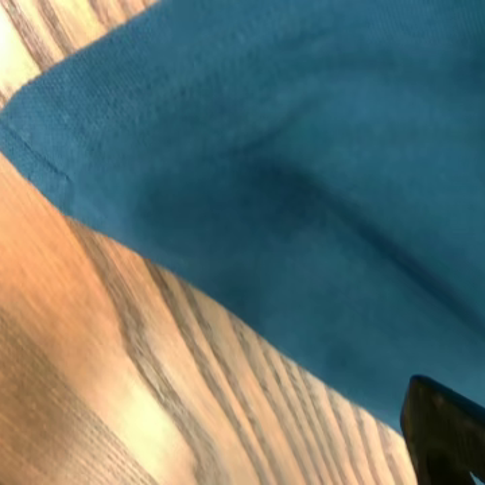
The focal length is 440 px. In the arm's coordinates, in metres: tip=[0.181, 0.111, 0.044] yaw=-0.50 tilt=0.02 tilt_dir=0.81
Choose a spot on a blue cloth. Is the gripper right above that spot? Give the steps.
Blue cloth: pixel (350, 154)
Going straight down, the gripper lands at: (191, 270)
Gap right in the image ≈ 0.046 m
Gap up in the image ≈ 0.040 m
Image right, in the arm's axes = (cos(yaw), sin(yaw)) = (cos(-0.50), sin(-0.50)) = (0.878, -0.479)
Image up, in the arm's axes = (-sin(yaw), cos(yaw)) = (0.479, 0.878)
Move = gap right × image right + gap up × image up = 0.046 × (0.878, -0.479) + 0.040 × (0.479, 0.878) = (0.060, 0.013) m
Goal = tip + move = (0.181, 0.111) + (0.060, 0.013) = (0.241, 0.124) m
Distance to move = √(0.060² + 0.013²) = 0.061 m
Lined up (within 0.02 m)? 0.061 ≥ 0.02, so no
